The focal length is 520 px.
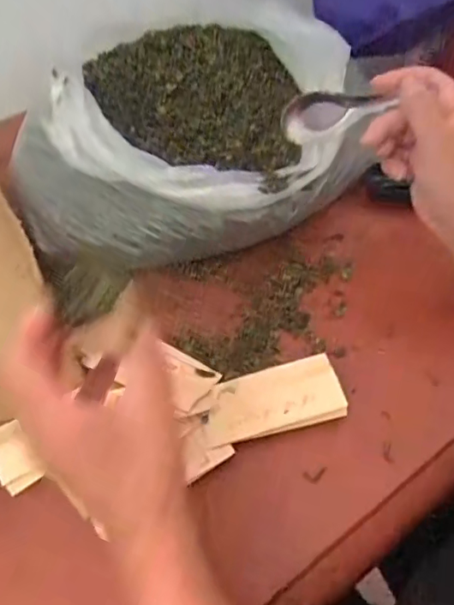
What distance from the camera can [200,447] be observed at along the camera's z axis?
0.39 meters

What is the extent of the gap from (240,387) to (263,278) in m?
0.13

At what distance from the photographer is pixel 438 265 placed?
1.649 feet

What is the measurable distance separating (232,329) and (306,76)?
33.7 cm

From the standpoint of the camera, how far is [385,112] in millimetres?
418

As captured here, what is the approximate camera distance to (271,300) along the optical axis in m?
0.47

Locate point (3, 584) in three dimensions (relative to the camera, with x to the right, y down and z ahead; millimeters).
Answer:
(-153, 193, 354)

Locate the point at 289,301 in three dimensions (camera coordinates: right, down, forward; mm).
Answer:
(56, -1, 471)

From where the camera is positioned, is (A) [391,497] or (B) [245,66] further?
(B) [245,66]

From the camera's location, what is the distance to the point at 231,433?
1.285 ft

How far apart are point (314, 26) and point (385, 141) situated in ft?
0.55

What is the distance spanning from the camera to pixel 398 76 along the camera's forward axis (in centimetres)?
38.9

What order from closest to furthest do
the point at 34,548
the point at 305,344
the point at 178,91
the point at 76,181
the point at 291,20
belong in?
the point at 34,548
the point at 305,344
the point at 76,181
the point at 291,20
the point at 178,91

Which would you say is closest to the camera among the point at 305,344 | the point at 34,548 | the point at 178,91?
the point at 34,548

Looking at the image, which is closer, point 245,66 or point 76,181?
point 76,181

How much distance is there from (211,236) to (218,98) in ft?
0.71

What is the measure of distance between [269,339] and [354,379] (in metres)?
0.08

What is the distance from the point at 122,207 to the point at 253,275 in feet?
0.44

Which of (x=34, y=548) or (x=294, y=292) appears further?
(x=294, y=292)

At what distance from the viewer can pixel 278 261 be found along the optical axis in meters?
0.49

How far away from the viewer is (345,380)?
42.2 cm

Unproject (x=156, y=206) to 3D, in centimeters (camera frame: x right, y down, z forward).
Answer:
(-6.2, -8.5, 46.5)

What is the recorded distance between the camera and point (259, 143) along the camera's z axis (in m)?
0.56
